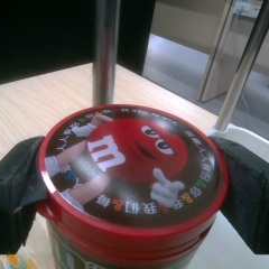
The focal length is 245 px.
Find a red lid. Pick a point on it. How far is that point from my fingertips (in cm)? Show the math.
Where the fingertips would meet: at (121, 148), depth ≈ 11.2 cm
Red lid: at (129, 163), depth ≈ 7.6 cm
Ahead = object depth - fingertip depth = 7.6 - 11.2 = -3.6 cm
Right of the fingertips ≈ 0.0 cm
Down from the fingertips ≈ 0.2 cm
Distance = sqrt(ahead^2 + right^2 + down^2) = sqrt((-3.6)^2 + 0.0^2 + 0.2^2) = 3.6 cm
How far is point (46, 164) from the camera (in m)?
0.08
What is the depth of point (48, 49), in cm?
86.4
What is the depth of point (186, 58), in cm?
206.7
